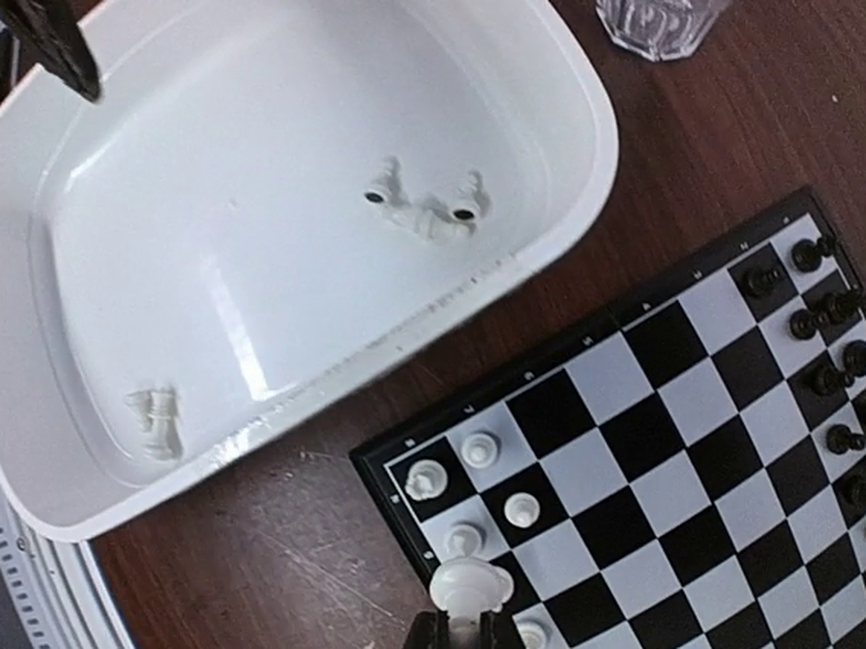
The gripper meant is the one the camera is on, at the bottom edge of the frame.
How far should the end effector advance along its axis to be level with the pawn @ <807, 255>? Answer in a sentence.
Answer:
For the fingertips to be even with the pawn @ <807, 255>, the arm must advance 15.8 cm.
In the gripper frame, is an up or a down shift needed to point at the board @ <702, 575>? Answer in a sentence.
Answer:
For pointing at the board @ <702, 575>, the required vertical shift in gripper coordinates is down.
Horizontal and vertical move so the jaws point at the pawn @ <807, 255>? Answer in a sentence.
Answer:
Getting the TCP in line with the pawn @ <807, 255> takes 17.6 cm to the right and 5.0 cm up.
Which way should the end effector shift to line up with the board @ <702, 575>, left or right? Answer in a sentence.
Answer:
To line up with the board @ <702, 575>, the gripper must shift right.
